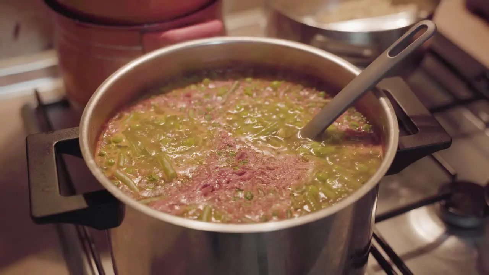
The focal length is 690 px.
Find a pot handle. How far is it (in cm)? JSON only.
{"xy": [49, 186], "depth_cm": 50.7}
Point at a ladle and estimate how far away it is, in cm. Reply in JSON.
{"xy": [368, 78], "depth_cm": 56.7}
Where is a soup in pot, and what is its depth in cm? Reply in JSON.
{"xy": [236, 148], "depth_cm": 60.9}
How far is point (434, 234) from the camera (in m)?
0.67
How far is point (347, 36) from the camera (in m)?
0.74
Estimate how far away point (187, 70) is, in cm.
69.1
